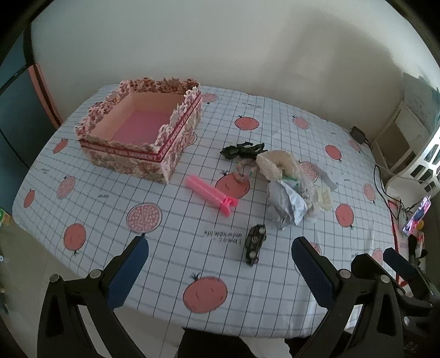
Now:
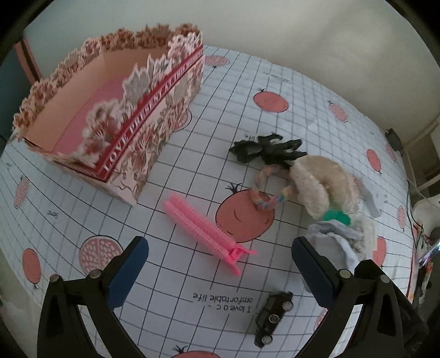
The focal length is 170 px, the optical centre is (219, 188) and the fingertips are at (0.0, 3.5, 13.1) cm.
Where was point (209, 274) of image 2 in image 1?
[213, 218]
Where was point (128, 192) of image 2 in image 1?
[167, 173]
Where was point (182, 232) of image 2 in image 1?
[197, 195]
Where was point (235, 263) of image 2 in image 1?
[227, 207]
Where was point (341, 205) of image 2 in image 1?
[291, 174]
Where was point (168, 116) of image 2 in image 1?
[185, 135]
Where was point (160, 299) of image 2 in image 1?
[183, 236]
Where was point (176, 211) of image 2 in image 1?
[193, 182]
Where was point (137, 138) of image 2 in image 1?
[173, 144]
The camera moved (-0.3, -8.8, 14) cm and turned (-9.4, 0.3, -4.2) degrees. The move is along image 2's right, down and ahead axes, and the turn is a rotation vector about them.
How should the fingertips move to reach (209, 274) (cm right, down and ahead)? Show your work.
Same point in image 1: (213, 218)
Lens distortion: too large to triangulate
Depth ~ 16.2 cm
Right of the camera ~ -1.0 cm
Down from the camera ~ 9.1 cm
Offset = (right, down, depth) - fingertips = (-1.0, 9.1, 16.2) - (0.0, 3.5, 13.1) = (-1.0, 5.6, 3.1) cm
If I closed now, would that point be between the fingertips? no
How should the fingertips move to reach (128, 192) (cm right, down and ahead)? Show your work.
Same point in image 1: (167, 173)
Lens distortion: large, but it mostly cancels out here
Corrected for the turn = (167, 173) rotated by (9.4, -0.3, 4.2) degrees = (167, 140)
Parallax in y = 140 - 192 = -52 px
Pixels from centre = 140 - 188 = -48 px
Depth = (focal length * move down - pixels from centre * move ahead) / parallax = (170 * (-8.8) - (-48) * 14) / (-52) = (-1496 - (-672)) / (-52) = -824 / (-52) = 15.8 cm
Right of the camera ~ -9.4 cm
Down from the camera ~ 0.4 cm
Offset = (right, down, depth) - fingertips = (-9.4, 0.4, 15.8) - (0.0, 3.5, 13.1) = (-9.4, -3.1, 2.7) cm
If I closed now, would that point be between the fingertips? no
